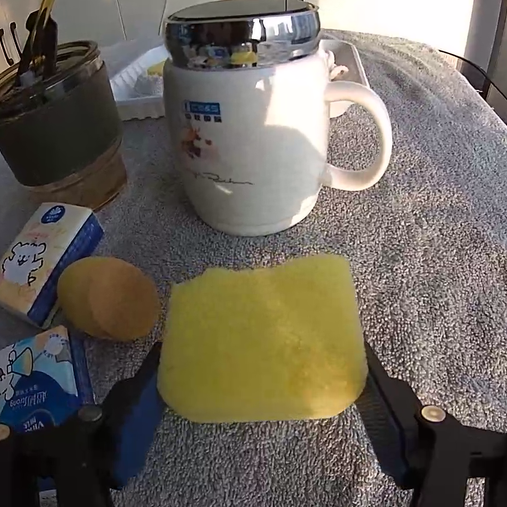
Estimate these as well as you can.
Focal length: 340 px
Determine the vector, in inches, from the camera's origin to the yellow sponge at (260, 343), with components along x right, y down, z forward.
(0.0, 1.0, 3.9)
